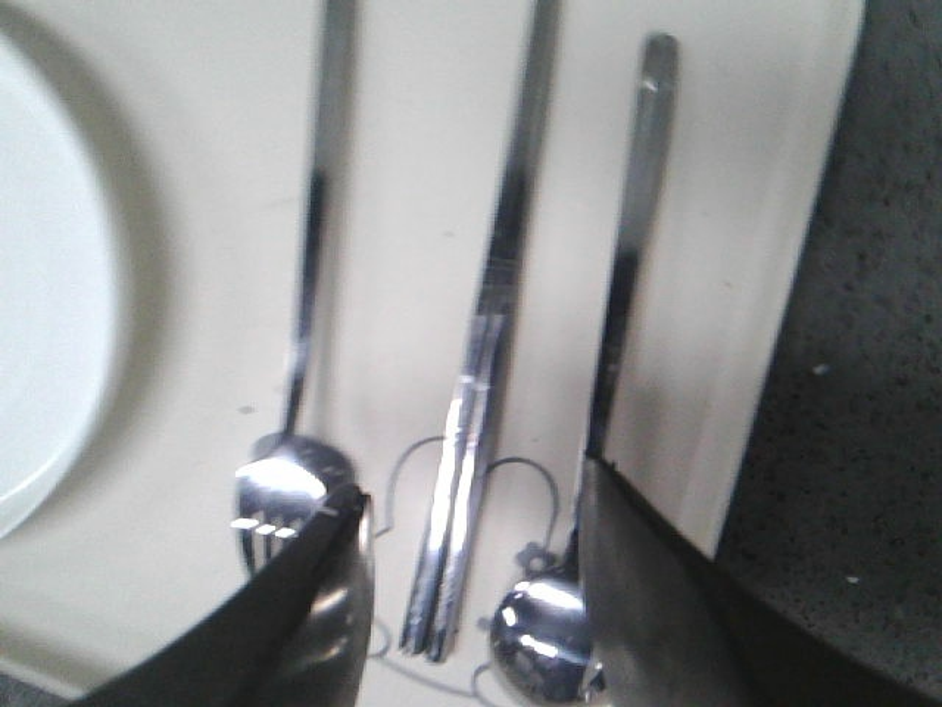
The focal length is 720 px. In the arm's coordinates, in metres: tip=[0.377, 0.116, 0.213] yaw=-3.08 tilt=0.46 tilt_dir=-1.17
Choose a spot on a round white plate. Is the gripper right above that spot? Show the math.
Round white plate: pixel (56, 243)
Spot straight below the gripper: (533, 471)
Offset right in the picture ≈ -0.140 m
Offset up in the picture ≈ 0.070 m
Picture right, in the arm's axes = (cos(yaw), sin(yaw)) = (cos(-3.08), sin(-3.08)) = (-0.998, -0.062)
Picture up, in the arm's axes = (-sin(yaw), cos(yaw)) = (0.062, -0.998)
Move = offset right × picture right + offset up × picture up = -0.140 × (-0.998, -0.062) + 0.070 × (0.062, -0.998) = (0.144, -0.061) m
Goal = tip + move = (0.377, 0.116) + (0.144, -0.061) = (0.521, 0.055) m
Distance to move = √(0.144² + (-0.061)²) = 0.156 m
Lined up (within 0.02 m)? 0.156 ≥ 0.02, so no
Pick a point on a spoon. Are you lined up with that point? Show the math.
Spoon: pixel (540, 632)
Spot straight below the gripper: (533, 471)
Offset right in the picture ≈ 0.000 m
Offset up in the picture ≈ -0.044 m
Picture right, in the arm's axes = (cos(yaw), sin(yaw)) = (cos(-3.08), sin(-3.08)) = (-0.998, -0.062)
Picture up, in the arm's axes = (-sin(yaw), cos(yaw)) = (0.062, -0.998)
Move = offset right × picture right + offset up × picture up = 0.000 × (-0.998, -0.062) + (-0.044) × (0.062, -0.998) = (-0.003, 0.044) m
Goal = tip + move = (0.377, 0.116) + (-0.003, 0.044) = (0.374, 0.160) m
Distance to move = √((-0.003)² + 0.044²) = 0.044 m
Lined up (within 0.02 m)? 0.044 ≥ 0.02, so no
